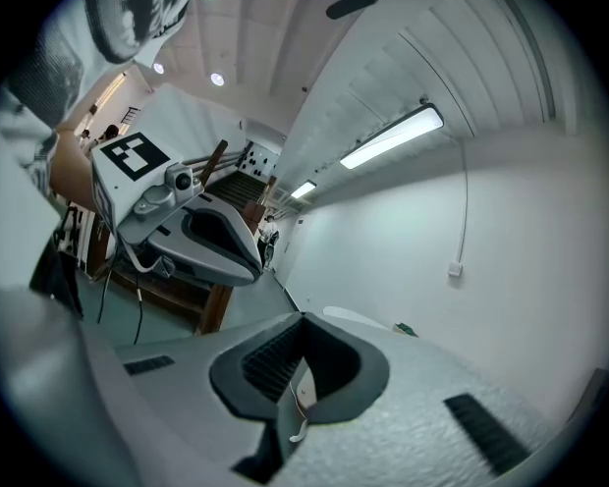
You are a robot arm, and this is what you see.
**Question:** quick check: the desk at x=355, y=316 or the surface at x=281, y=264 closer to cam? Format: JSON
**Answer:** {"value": "desk at x=355, y=316"}

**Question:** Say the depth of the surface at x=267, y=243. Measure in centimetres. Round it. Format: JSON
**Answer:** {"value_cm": 447}

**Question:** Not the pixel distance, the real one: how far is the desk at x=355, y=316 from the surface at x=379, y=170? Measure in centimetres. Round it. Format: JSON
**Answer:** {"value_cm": 201}

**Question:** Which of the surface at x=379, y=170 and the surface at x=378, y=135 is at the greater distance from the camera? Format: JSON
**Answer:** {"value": "surface at x=379, y=170"}

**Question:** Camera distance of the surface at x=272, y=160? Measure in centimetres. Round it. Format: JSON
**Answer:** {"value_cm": 637}

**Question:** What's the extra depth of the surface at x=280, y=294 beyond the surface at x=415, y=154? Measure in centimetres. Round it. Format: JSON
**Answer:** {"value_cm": 192}

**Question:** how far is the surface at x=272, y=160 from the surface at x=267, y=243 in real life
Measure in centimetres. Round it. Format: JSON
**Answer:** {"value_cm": 440}

